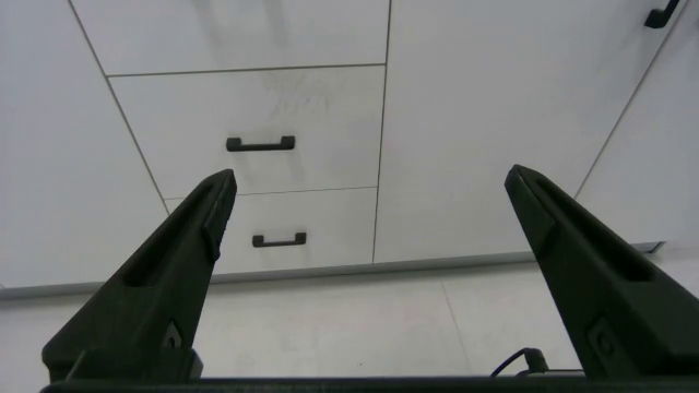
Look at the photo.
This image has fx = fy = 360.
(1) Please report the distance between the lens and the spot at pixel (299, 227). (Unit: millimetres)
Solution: 678 mm
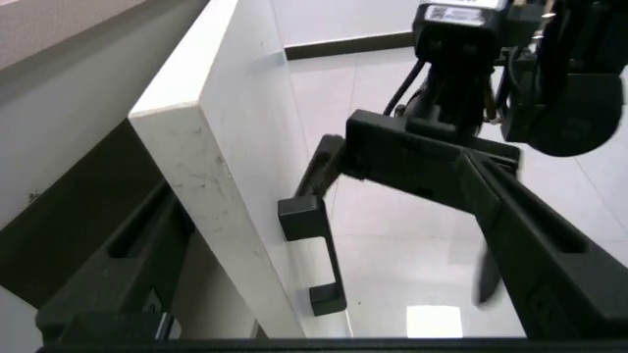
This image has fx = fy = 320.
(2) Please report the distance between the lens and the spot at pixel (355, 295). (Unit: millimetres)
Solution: 810 mm
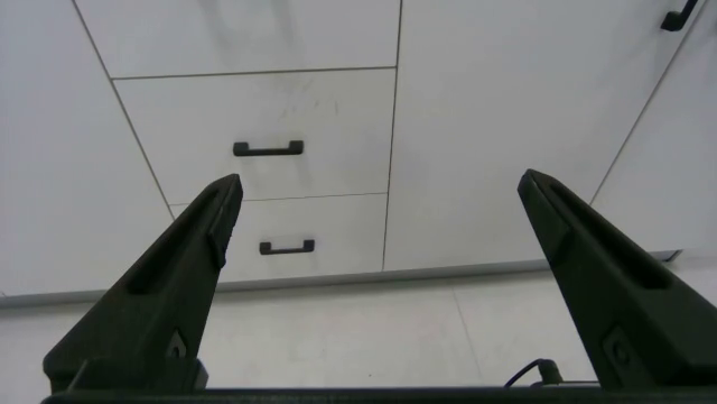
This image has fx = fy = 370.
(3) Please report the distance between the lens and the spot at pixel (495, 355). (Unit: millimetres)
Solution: 752 mm
